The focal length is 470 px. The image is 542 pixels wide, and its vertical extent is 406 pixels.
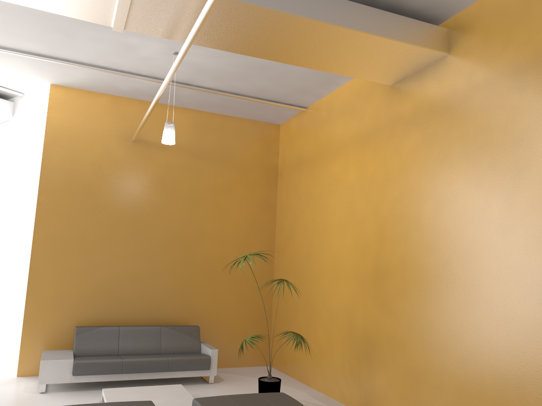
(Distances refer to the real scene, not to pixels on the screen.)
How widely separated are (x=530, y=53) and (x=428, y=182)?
62.4 inches

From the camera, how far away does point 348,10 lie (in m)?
4.55

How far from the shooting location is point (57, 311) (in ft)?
23.5

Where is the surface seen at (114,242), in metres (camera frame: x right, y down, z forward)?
(-2.54, 0.65, 7.61)

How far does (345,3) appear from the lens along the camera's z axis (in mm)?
4548

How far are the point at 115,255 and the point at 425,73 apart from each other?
17.6 feet

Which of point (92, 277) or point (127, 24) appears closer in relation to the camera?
point (127, 24)

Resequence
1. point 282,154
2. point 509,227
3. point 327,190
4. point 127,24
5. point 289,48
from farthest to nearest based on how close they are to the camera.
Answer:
point 282,154 → point 327,190 → point 289,48 → point 127,24 → point 509,227

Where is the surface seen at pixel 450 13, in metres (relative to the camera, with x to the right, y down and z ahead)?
(1.90, -2.01, 4.98)

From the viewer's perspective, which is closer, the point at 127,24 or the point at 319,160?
the point at 127,24

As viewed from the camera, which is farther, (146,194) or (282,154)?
(282,154)

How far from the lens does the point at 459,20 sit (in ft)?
16.2

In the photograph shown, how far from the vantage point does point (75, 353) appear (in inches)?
266

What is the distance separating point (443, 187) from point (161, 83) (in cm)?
454

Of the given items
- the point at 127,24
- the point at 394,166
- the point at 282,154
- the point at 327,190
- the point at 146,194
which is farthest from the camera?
the point at 282,154

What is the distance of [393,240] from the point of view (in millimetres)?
5594

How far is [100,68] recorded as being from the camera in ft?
22.1

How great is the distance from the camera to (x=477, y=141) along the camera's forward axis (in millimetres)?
4560

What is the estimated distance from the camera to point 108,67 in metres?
6.77

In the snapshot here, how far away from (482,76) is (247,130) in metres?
4.89

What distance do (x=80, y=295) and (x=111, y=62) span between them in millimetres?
3577

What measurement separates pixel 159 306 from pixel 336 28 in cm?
533

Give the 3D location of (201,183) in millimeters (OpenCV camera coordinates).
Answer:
(-1223, -351, 8309)
